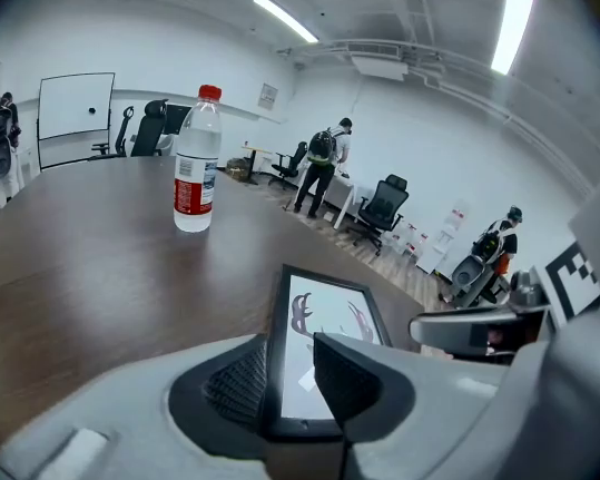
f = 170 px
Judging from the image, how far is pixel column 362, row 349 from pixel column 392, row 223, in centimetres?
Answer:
~278.3 centimetres
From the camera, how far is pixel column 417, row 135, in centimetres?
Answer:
~236.8 centimetres
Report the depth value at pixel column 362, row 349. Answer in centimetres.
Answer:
~7.8 centimetres
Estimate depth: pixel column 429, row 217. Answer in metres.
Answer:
~2.499 metres
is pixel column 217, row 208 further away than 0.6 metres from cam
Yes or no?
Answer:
No
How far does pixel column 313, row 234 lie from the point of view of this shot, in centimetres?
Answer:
~40.8 centimetres
